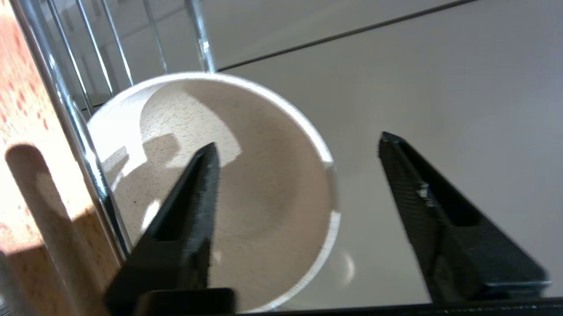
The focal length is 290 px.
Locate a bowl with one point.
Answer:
(228, 175)

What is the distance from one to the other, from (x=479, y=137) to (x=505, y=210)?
0.06 meters

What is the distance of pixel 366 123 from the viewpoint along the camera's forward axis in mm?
239

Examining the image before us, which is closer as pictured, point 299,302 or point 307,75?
point 307,75

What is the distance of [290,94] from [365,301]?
0.23 meters

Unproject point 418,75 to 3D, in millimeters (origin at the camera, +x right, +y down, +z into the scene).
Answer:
(102, -65, 209)

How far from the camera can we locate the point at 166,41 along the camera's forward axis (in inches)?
11.87

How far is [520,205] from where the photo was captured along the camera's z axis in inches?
8.20

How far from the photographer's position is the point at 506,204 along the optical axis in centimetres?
21.2

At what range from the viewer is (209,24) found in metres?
0.27

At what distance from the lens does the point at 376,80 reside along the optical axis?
0.22m

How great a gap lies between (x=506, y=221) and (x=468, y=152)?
0.207ft

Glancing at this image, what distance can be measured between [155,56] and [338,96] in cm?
21.1

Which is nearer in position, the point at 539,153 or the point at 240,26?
the point at 539,153

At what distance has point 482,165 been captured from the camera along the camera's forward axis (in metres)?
0.21

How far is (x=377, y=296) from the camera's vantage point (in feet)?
0.97

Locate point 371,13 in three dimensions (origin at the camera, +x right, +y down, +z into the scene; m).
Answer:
(0.067, -0.110, 0.208)

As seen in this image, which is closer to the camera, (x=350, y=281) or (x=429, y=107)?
(x=429, y=107)
